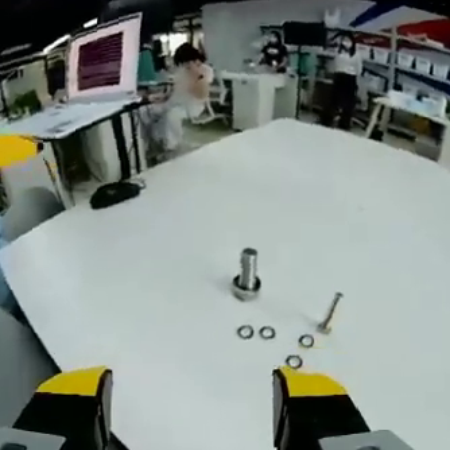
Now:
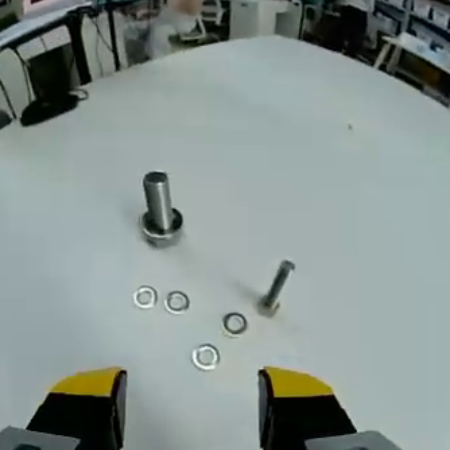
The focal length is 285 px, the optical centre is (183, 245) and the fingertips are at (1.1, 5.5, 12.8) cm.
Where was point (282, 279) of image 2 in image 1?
[334, 306]
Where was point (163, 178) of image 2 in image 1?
[254, 252]
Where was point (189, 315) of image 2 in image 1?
[276, 341]
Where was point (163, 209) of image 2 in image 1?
[251, 274]
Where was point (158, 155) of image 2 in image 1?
[223, 232]
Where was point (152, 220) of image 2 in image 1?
[243, 281]
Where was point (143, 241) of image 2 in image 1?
[233, 297]
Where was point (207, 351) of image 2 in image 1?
[293, 360]
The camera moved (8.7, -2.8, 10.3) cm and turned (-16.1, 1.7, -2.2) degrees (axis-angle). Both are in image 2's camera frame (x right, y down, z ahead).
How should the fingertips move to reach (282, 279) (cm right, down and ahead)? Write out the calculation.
Same point in image 1: (334, 306)
Lens distortion: too large to triangulate
Estimated depth: about 16.9 cm
Right of the camera: about 6.1 cm
Down from the camera: about 2.1 cm
Offset = (right, down, depth) - fingertips = (6.1, 2.1, 16.9) - (1.1, 5.5, 12.8) = (5.0, -3.4, 4.1) cm
Between the fingers? no
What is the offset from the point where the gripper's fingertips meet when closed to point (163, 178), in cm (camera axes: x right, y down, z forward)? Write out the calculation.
Same point in image 1: (254, 252)
Lens distortion: small
With the camera's turn undone = (254, 252) rotated by (16.1, -1.7, 2.2) degrees = (248, 173)
Disparity in x = 248 - 163 = 85 px
Pixels from centre = 248 - 183 = 65 px
Depth = (focal length * move right - pixels from centre * move ahead) / disparity = (285 * 8.7 - 65 * 10.3) / 85 = (2479.5 - 669.5) / 85 = 1810 / 85 = 21.3 cm
Right of the camera = (x - centre x) * depth / focal length = (163 - 183) * 21.3 / 285 = -1.5 cm
Down from the camera = (y - centre y) * depth / focal length = (178 - 245) * 21.3 / 285 = -5.0 cm
Offset = (right, down, depth) - fingertips = (-1.5, -5.0, 21.3) - (1.1, 5.5, 12.8) = (-2.6, -10.5, 8.5) cm
Between the fingers? no
